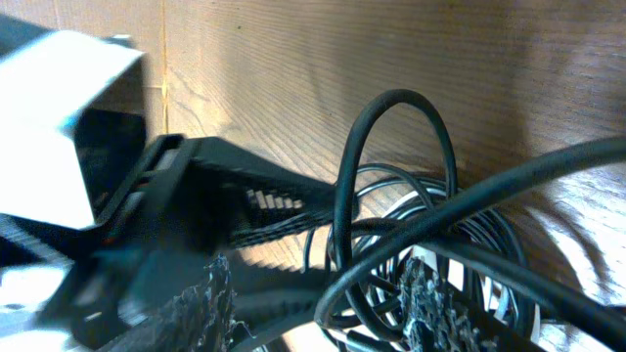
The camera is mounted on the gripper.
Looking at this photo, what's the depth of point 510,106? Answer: I'd say 131 millimeters.
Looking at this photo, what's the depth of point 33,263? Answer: I'd say 123 millimeters.
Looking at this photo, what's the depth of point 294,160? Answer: I'd say 294 millimeters.
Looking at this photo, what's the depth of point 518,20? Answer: I'd say 125 millimeters.
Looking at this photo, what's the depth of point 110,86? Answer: I'd say 84 millimeters.
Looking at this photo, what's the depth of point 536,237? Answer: I'd say 128 millimeters.
